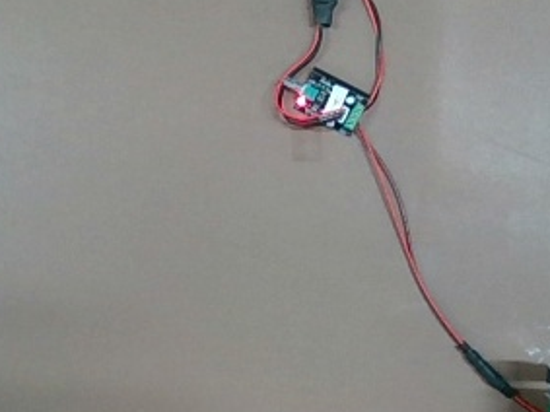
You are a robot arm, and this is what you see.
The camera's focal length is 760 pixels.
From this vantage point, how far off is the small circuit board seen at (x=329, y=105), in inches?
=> 23.0 in.
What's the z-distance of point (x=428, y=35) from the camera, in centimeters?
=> 59.3 cm.
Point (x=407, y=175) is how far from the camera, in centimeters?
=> 59.3 cm.
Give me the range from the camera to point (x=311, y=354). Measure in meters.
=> 0.593 m.
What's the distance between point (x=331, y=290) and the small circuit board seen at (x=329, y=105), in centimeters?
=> 14.3 cm.
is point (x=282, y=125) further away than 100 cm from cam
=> No.
